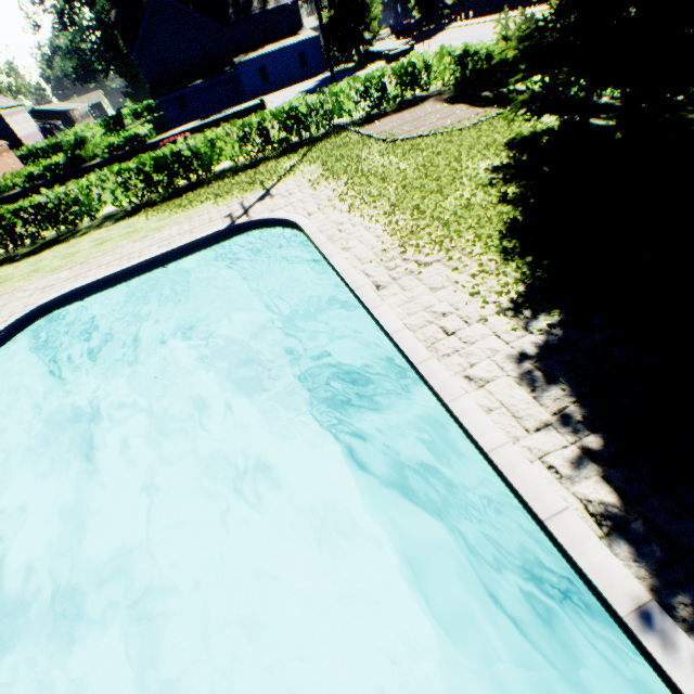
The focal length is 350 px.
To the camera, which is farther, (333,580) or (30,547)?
(30,547)

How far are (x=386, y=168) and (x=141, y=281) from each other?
9.16m

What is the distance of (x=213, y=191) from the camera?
1541 cm

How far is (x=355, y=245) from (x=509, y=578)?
23.5ft

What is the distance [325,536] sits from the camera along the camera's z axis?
6262 mm

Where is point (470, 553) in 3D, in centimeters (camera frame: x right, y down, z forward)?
(194, 325, 546)

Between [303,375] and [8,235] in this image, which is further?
[8,235]

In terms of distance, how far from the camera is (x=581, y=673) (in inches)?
166

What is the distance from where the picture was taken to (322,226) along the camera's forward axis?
988cm

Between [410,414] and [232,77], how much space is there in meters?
52.7

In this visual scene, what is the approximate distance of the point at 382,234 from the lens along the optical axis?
860 cm

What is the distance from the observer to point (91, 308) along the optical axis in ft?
38.3

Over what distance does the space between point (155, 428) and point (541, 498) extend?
9.61 metres

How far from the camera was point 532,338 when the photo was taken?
16.7 feet

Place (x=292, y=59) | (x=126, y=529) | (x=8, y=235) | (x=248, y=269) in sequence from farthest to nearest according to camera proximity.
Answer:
(x=292, y=59) → (x=8, y=235) → (x=248, y=269) → (x=126, y=529)

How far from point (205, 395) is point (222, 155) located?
12.8 metres

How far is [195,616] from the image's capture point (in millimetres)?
5855

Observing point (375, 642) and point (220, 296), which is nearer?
point (375, 642)

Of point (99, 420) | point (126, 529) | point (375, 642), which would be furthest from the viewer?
point (99, 420)

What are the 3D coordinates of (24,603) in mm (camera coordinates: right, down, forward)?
(-6381, 5072, 6863)

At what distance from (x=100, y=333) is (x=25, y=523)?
6.17 m

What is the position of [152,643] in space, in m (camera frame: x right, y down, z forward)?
(-3.21, 4.89, 5.73)

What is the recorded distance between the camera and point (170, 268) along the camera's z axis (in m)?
11.9
